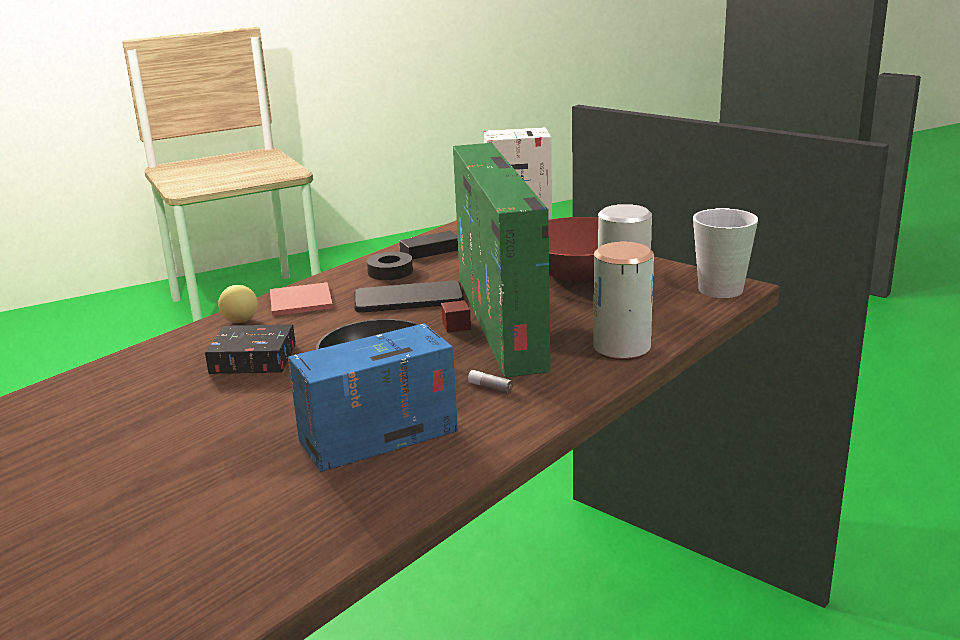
For this image, determine the depth of the box near (x=504, y=257). Tell me briefly. 1.03 m or so.
Tell me the distance from the viewpoint to the ball near (x=238, y=304). Tell me briefly. Looks like 1.22 m.
Distance from the box near (x=504, y=257) to the phone near (x=407, y=296)? Tell me briefly. Just about 0.29 m.
When you look at this photo, can you tell me which of the two, the spot at (x=41, y=344) or the phone near (x=407, y=296), is positioned farther away from the camera that took it? Tell me briefly. That's the spot at (x=41, y=344).
If you measured from the camera, would the spot at (x=342, y=267) or the spot at (x=342, y=396) be closer? Tell me briefly. The spot at (x=342, y=396) is nearer.
Going by depth from the camera, is the spot at (x=403, y=388) the nearer one relative to the spot at (x=434, y=236)? True or false? True
Can you tell me which is farther away, the spot at (x=781, y=349) or the spot at (x=471, y=215)? Tell me briefly. That would be the spot at (x=781, y=349).
Find the real distance, not the image one, between the spot at (x=471, y=215) and the ball near (x=238, y=304). Tell me briefly. Looks like 0.31 m.
